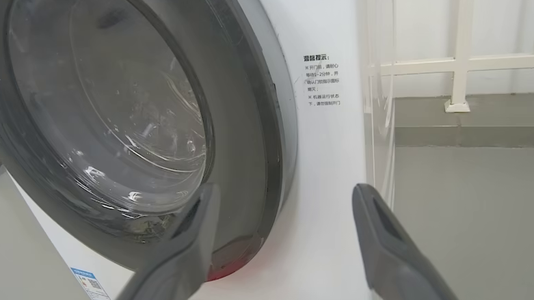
Question: What's the actual width across the warning sticker located at (322, 85)? Use a full sentence.
Answer: A grasp on the warning sticker located at (322, 85) requires a jaw opening of about 3.1 centimetres.

Question: Can you estimate how long the warning sticker located at (322, 85) is? Use a full sentence.
Answer: A ruler laid along the warning sticker located at (322, 85) would read about 4.5 centimetres.

Question: quick check: the warning sticker located at (322, 85) or the white railing located at (465, 63) closer to cam? Use a full sentence.
Answer: The warning sticker located at (322, 85) and the white railing located at (465, 63) differ in depth, and the closer of them is the warning sticker.

